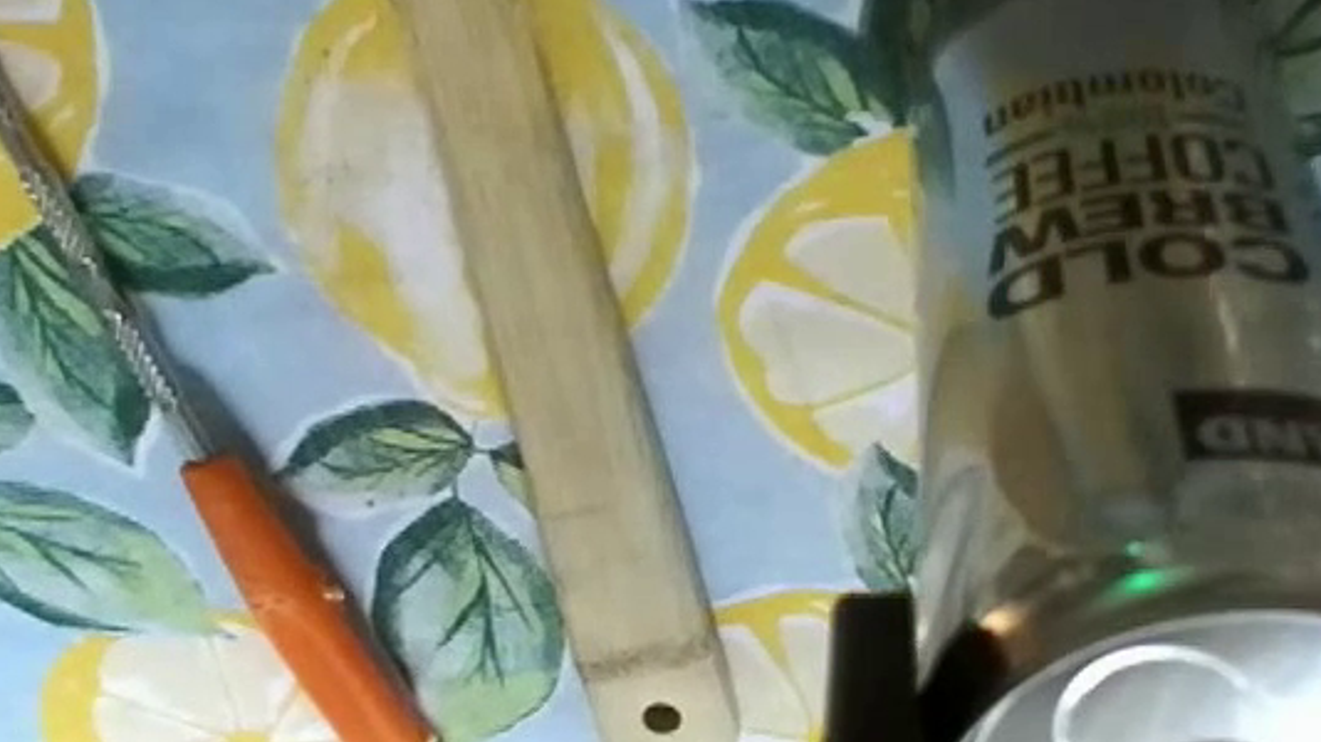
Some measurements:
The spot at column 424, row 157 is 0.0 cm above the work surface.
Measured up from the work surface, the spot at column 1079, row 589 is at 14.7 cm.
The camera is 27.4 cm above the work surface.
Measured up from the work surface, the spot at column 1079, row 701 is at 15.2 cm.
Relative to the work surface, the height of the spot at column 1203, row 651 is 15.1 cm.
